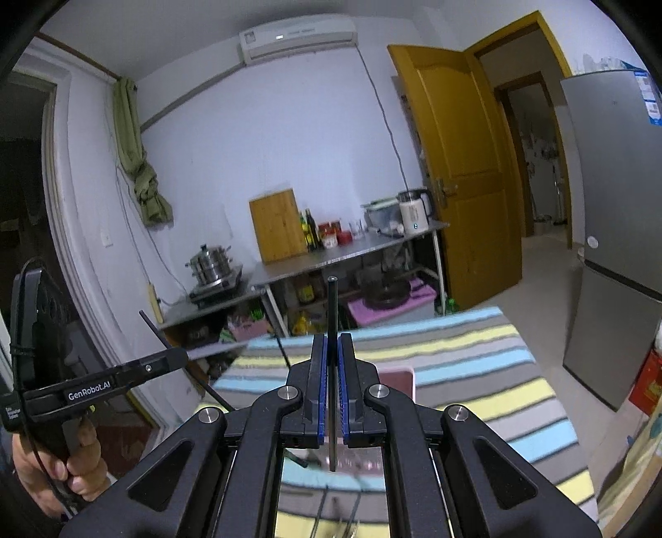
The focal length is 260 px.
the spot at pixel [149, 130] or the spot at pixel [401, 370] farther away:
the spot at pixel [149, 130]
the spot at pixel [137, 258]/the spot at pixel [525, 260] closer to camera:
the spot at pixel [137, 258]
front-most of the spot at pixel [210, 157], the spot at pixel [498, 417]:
the spot at pixel [498, 417]
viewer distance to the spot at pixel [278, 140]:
151cm
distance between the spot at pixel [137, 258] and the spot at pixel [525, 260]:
327cm
